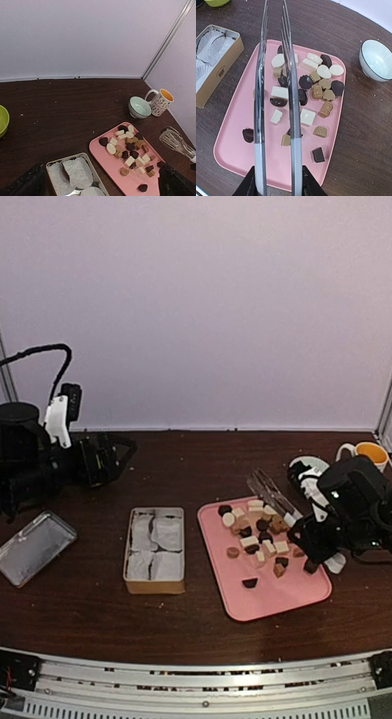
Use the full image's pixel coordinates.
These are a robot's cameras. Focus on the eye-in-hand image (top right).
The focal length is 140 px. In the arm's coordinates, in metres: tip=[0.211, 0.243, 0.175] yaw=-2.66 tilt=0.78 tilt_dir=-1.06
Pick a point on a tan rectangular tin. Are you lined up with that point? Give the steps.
Tan rectangular tin: at (219, 71)
Where the gripper would land if it went straight down: (281, 157)
Error right in the image ≈ -0.132 m
Error up in the image ≈ 0.174 m
Image right, in the arm's axes = (cos(yaw), sin(yaw)) = (cos(-2.66), sin(-2.66)) = (-0.886, -0.463)
Image up, in the arm's axes = (-sin(yaw), cos(yaw)) = (0.463, -0.886)
Move = error right * image right + error up * image up = -0.132 * (-0.886, -0.463) + 0.174 * (0.463, -0.886) = (0.198, -0.093) m
New position = tip + move = (0.211, 0.243) + (0.198, -0.093) = (0.409, 0.150) m
Distance to move = sqrt(0.198^2 + (-0.093)^2) = 0.219 m
Lined up (within 0.02 m)? 0.219 >= 0.02, so no
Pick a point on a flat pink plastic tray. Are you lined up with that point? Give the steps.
Flat pink plastic tray: at (232, 143)
Where the gripper would land if it went straight down: (281, 157)
Error right in the image ≈ -0.098 m
Error up in the image ≈ 0.025 m
Image right, in the arm's axes = (cos(yaw), sin(yaw)) = (cos(-2.66), sin(-2.66)) = (-0.886, -0.463)
Image up, in the arm's axes = (-sin(yaw), cos(yaw)) = (0.463, -0.886)
Move = error right * image right + error up * image up = -0.098 * (-0.886, -0.463) + 0.025 * (0.463, -0.886) = (0.098, 0.023) m
New position = tip + move = (0.211, 0.243) + (0.098, 0.023) = (0.309, 0.266) m
Distance to move = sqrt(0.098^2 + 0.023^2) = 0.101 m
Lined up (within 0.02 m)? 0.101 >= 0.02, so no
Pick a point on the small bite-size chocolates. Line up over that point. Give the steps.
Small bite-size chocolates: at (316, 92)
Where the gripper would land if it went straight down: (281, 157)
Error right in the image ≈ 0.069 m
Error up in the image ≈ 0.119 m
Image right, in the arm's axes = (cos(yaw), sin(yaw)) = (cos(-2.66), sin(-2.66)) = (-0.886, -0.463)
Image up, in the arm's axes = (-sin(yaw), cos(yaw)) = (0.463, -0.886)
Move = error right * image right + error up * image up = 0.069 * (-0.886, -0.463) + 0.119 * (0.463, -0.886) = (-0.006, -0.137) m
New position = tip + move = (0.211, 0.243) + (-0.006, -0.137) = (0.205, 0.106) m
Distance to move = sqrt((-0.006)^2 + (-0.137)^2) = 0.137 m
Lined up before the move (within 0.02 m)? 0.137 >= 0.02, so no
